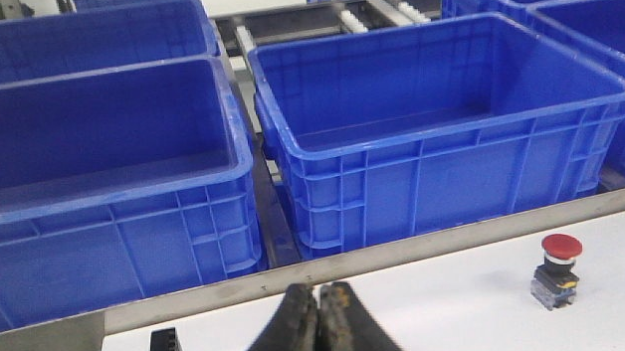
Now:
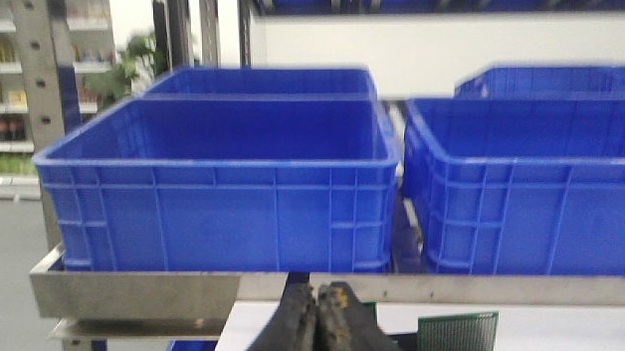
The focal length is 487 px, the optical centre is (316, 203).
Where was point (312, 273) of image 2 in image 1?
[183, 290]
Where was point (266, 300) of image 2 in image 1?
[139, 327]
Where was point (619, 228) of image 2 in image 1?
[469, 181]
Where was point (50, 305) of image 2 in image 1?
out of view
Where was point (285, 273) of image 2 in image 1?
[153, 299]
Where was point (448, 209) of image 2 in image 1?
[311, 199]
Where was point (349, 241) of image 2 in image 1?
[216, 251]
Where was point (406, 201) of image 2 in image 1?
[269, 162]
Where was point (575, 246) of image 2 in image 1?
[433, 204]
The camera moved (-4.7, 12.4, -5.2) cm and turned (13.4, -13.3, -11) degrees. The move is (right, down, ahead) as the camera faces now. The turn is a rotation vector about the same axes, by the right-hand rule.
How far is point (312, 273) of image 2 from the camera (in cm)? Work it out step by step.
In image 1: (183, 290)
Lens distortion: small
With the camera's turn undone = (183, 290) rotated by (-13.4, 13.3, 11) degrees = (269, 391)
Parallax in y = 391 - 273 = 118 px
Pixels from centre = 391 - 203 = 188 px
Depth = (focal length * move down - pixels from centre * move ahead) / parallax = (487 * 12.4 - 188 * (-5.2)) / 118 = (6038.8 - (-977.6)) / 118 = 7016.4 / 118 = 59.5 cm
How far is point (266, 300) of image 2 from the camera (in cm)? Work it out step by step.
In image 1: (139, 327)
Lens distortion: small
With the camera's turn undone = (139, 327) rotated by (-13.4, 13.3, 11) degrees = (218, 418)
Parallax in y = 418 - 300 = 118 px
Pixels from centre = 418 - 203 = 215 px
Depth = (focal length * move down - pixels from centre * move ahead) / parallax = (487 * 12.4 - 215 * (-5.2)) / 118 = (6038.8 - (-1118)) / 118 = 7156.8 / 118 = 60.7 cm
